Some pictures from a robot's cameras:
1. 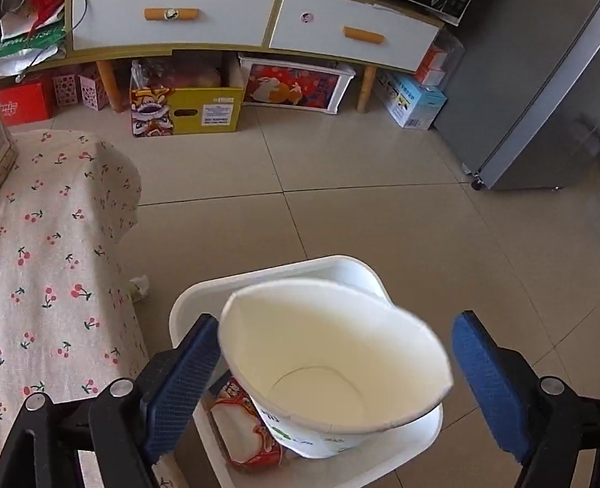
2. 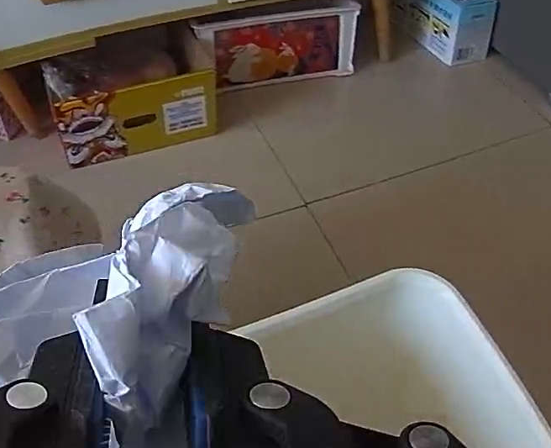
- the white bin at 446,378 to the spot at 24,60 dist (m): 0.76
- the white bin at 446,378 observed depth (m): 0.40
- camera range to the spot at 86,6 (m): 0.73
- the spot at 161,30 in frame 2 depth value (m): 1.00
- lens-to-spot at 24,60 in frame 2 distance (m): 0.75
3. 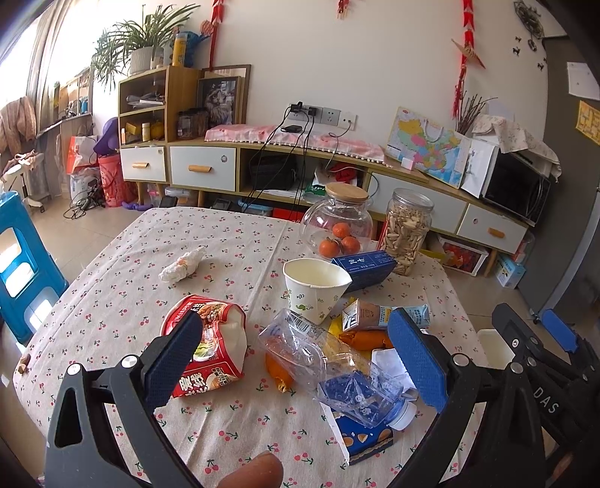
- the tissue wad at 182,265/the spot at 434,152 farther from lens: spot at 434,152
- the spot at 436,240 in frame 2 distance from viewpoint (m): 0.77
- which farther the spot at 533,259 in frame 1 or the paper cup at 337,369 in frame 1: spot at 533,259 in frame 1
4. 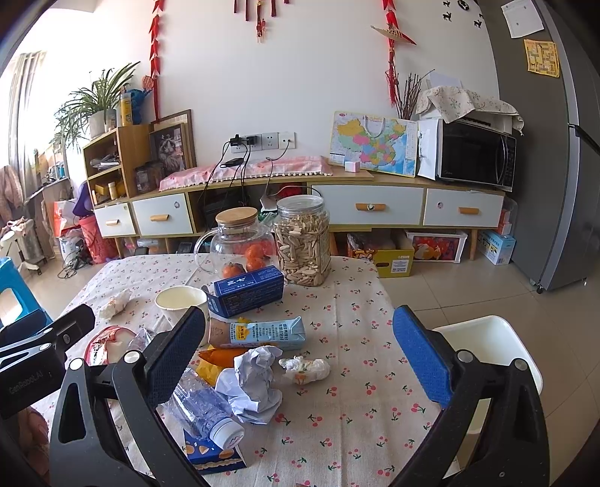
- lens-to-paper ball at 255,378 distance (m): 0.19
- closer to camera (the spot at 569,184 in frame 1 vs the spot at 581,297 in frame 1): spot at 581,297 in frame 1
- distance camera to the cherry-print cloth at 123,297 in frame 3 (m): 0.29
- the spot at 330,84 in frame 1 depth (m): 0.92
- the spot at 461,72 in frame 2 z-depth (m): 1.09
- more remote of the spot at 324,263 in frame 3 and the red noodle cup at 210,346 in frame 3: spot at 324,263 in frame 3
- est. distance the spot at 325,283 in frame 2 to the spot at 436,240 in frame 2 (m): 0.19
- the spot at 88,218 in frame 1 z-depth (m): 0.26
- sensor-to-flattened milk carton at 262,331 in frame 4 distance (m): 0.26
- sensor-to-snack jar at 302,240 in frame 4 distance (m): 0.40
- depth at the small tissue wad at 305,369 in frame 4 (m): 0.24
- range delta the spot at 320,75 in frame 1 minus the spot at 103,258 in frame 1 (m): 0.63
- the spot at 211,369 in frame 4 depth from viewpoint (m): 0.25
